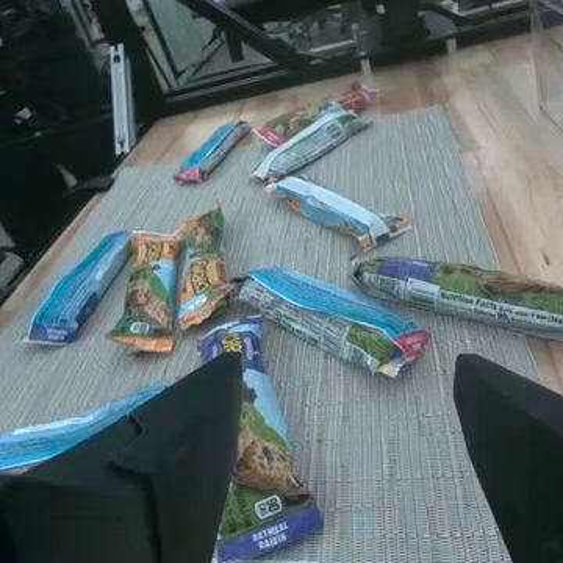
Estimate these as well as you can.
Does the extended centerline of the gripper come within 0.05 m of the bars seen at (332, 319)?
no
What is the projected distance from the fingertips to the bars seen at (332, 319) along the approach direction in meters? No need to be exact. Answer in a sentence.
The bars seen at (332, 319) is 0.16 m ahead.
